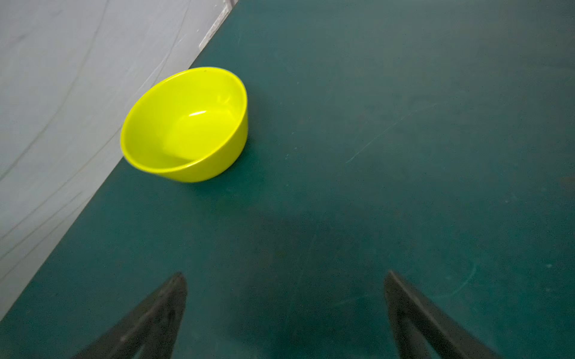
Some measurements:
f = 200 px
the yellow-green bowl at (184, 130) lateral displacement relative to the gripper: left 0.109 metres
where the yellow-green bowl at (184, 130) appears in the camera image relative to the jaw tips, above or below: above
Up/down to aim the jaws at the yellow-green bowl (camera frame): up
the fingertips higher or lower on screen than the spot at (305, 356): higher
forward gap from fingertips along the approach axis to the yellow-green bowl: 0.154 metres
